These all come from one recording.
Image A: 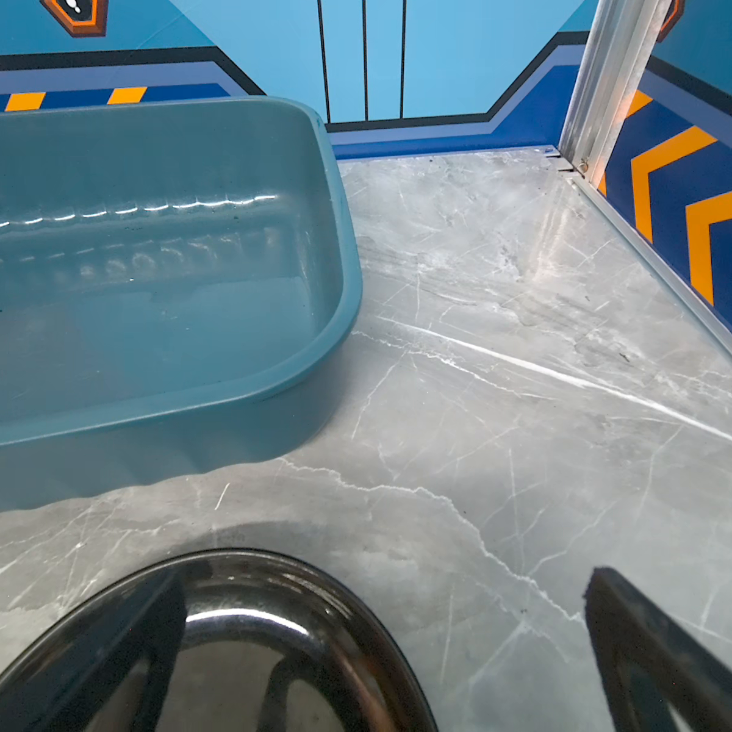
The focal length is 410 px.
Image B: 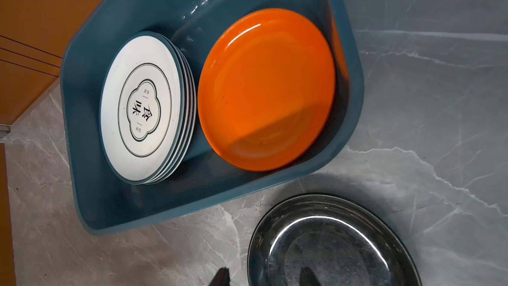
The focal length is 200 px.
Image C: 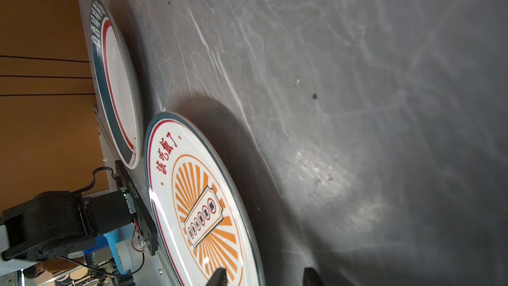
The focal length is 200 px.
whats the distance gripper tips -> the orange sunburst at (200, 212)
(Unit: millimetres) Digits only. 89
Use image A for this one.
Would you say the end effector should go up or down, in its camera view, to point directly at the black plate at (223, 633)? down
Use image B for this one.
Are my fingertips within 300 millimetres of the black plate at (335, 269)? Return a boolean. True
